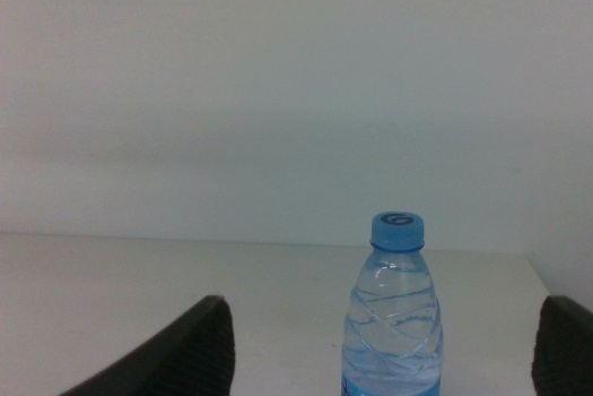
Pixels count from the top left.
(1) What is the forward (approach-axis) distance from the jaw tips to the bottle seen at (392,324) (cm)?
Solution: 15.3 centimeters
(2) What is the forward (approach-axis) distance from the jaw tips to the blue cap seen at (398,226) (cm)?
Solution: 17.3 centimeters
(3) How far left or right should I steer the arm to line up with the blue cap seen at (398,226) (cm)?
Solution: 1.6 centimeters to the right
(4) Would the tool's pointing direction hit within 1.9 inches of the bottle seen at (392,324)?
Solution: No
